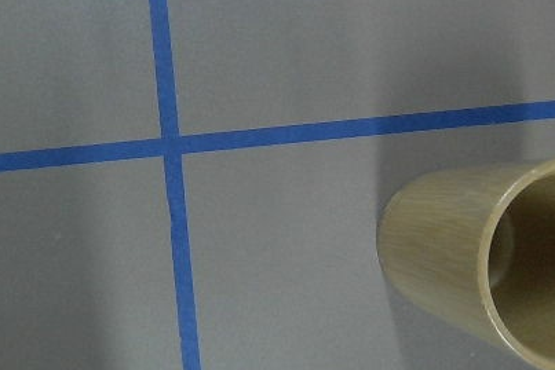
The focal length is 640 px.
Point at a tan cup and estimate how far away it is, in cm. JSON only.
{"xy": [532, 256], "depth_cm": 33.1}
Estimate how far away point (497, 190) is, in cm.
23.6
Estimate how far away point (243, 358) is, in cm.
35.5
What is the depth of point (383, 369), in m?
0.36
